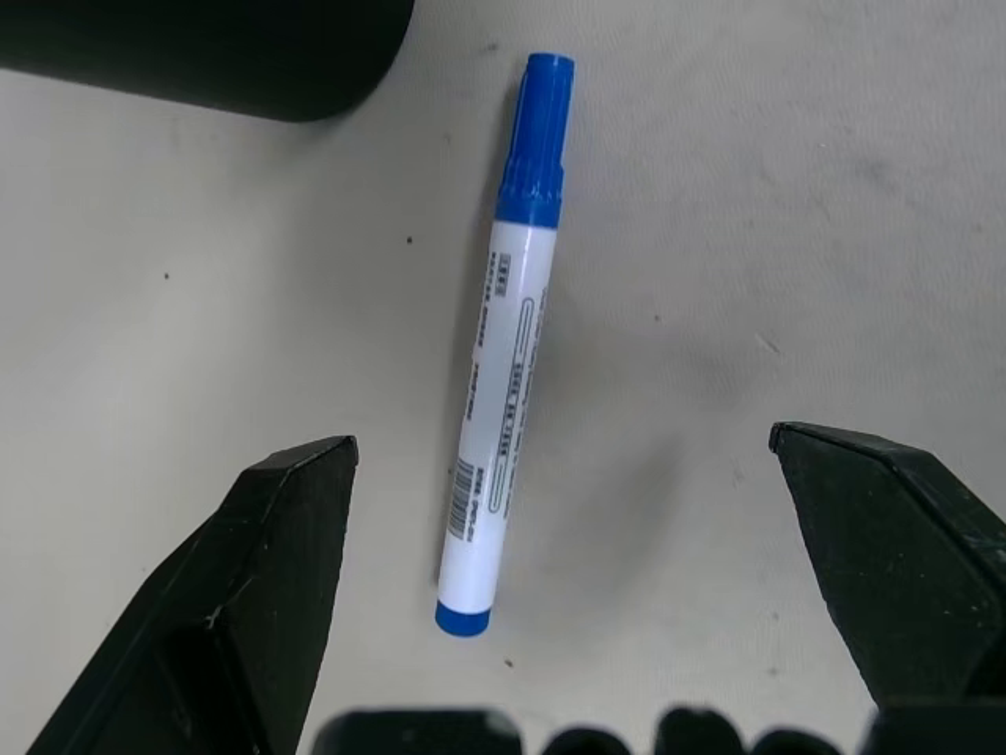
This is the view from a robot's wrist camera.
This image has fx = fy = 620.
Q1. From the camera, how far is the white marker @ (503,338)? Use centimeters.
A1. 13.2 cm

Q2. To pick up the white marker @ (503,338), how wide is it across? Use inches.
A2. 0.5 in

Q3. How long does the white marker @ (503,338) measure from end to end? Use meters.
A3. 0.132 m

